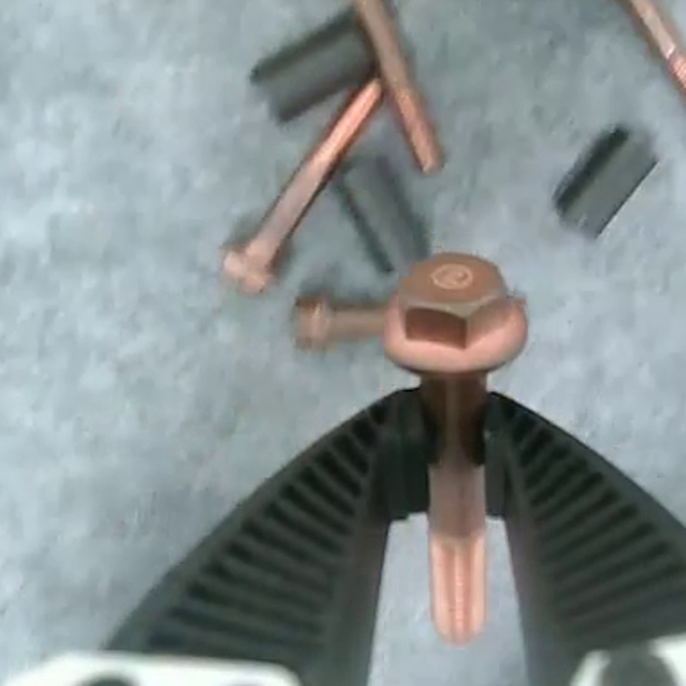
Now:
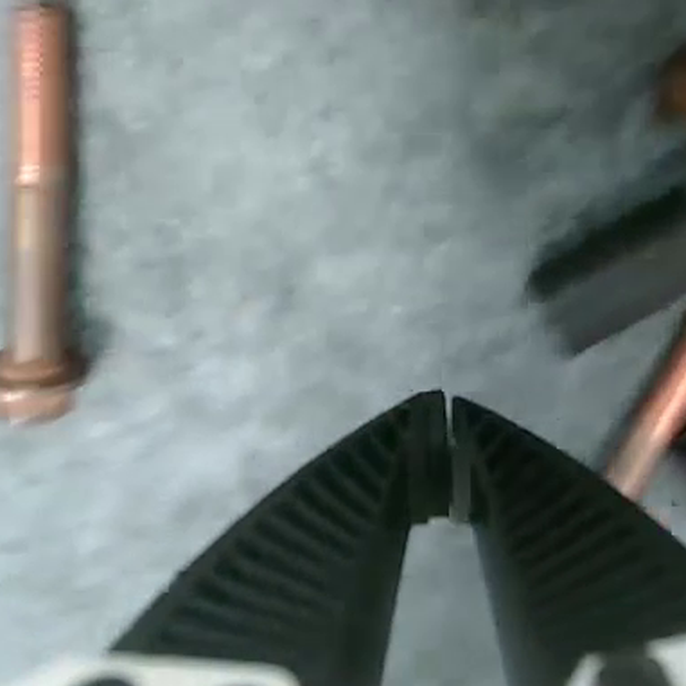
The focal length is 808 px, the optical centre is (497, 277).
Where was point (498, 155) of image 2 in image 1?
[229, 5]
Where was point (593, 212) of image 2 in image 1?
[294, 45]
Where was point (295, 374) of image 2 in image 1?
[89, 156]
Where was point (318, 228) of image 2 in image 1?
[109, 49]
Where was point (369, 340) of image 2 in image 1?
[143, 131]
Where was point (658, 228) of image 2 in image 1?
[326, 36]
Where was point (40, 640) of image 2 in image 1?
out of view
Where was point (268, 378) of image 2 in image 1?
[69, 159]
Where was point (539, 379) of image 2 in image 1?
[266, 163]
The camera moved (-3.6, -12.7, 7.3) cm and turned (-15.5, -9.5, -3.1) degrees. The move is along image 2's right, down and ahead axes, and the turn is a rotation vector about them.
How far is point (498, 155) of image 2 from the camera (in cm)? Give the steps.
Same point in image 1: (229, 5)
Lens distortion: small
With the camera's turn undone = (229, 5) rotated by (15.5, 9.5, 3.1) degrees = (367, -265)
Parallax in y = -265 − 155 = -420 px
Pixels from centre = -265 − 277 = -542 px
Depth = (focal length × move down − pixels from centre × move ahead) ÷ parallax = (808 × (-12.7) − (-542) × 7.3) ÷ (-420) = (-10261.6 − (-3956.6)) ÷ (-420) = -6305 ÷ (-420) = 15.0 cm
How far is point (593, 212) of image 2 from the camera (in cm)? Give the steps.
Same point in image 1: (294, 45)
Lens distortion: small
With the camera's turn undone = (294, 45) rotated by (15.5, 9.5, 3.1) degrees = (436, -216)
Parallax in y = -216 − 212 = -428 px
Pixels from centre = -216 − 277 = -493 px
Depth = (focal length × move down − pixels from centre × move ahead) ÷ parallax = (808 × (-12.7) − (-493) × 7.3) ÷ (-428) = (-10261.6 − (-3598.9)) ÷ (-428) = -6662.7 ÷ (-428) = 15.6 cm
